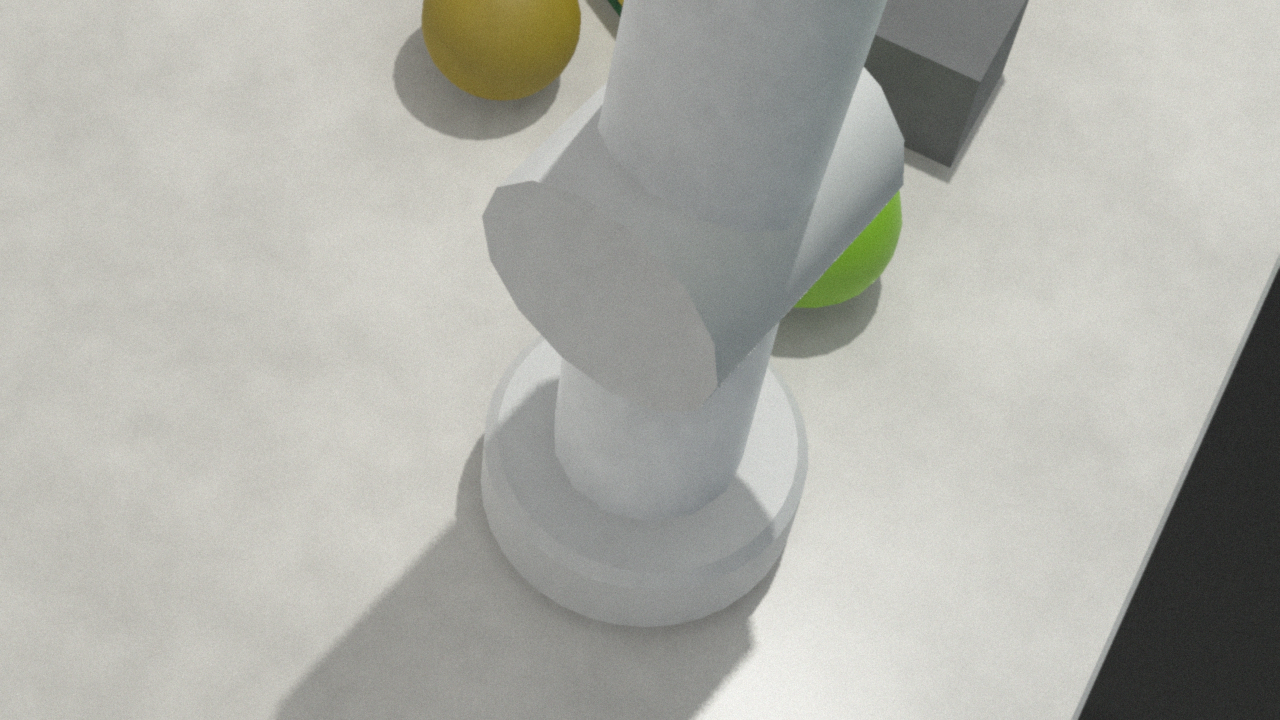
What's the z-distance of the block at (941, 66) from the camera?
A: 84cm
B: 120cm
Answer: A
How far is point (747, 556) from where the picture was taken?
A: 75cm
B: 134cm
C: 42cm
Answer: A
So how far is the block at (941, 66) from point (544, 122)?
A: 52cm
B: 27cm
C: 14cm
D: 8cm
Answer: C
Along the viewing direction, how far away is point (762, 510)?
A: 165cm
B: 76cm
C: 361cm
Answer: B
